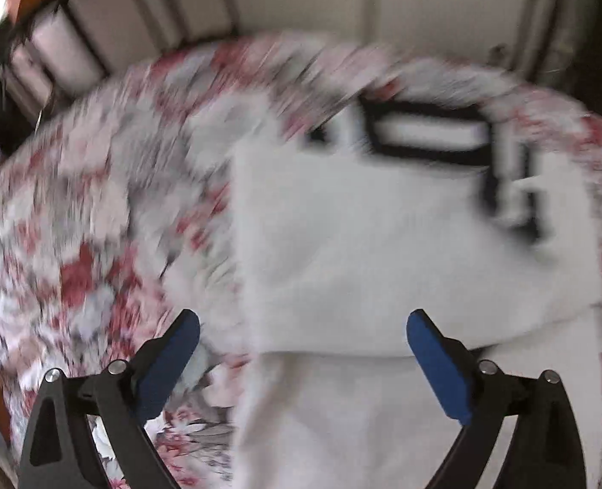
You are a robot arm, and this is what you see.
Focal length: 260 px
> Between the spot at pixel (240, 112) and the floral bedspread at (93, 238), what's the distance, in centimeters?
around 19.1 cm
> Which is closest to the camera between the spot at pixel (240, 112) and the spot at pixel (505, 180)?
the spot at pixel (505, 180)
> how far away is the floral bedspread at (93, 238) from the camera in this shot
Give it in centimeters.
around 19.7 cm
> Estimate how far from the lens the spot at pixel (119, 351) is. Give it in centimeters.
around 17.6 cm
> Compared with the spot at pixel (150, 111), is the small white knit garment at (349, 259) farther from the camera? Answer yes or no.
no
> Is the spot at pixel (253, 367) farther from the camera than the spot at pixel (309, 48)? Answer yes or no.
no
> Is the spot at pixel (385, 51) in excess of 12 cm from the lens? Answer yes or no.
yes
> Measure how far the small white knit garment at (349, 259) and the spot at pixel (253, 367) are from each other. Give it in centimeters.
around 10.1 cm
